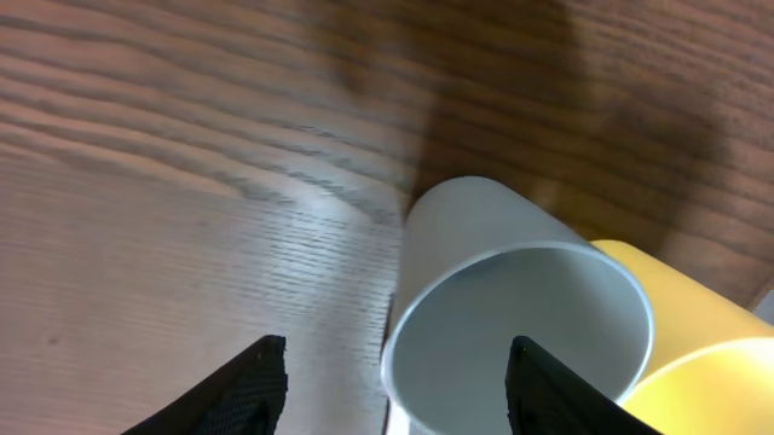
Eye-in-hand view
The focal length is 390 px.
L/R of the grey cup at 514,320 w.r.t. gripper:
right
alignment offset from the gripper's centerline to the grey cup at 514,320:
right 0.052 m, down 0.037 m
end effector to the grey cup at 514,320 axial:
0.056 m
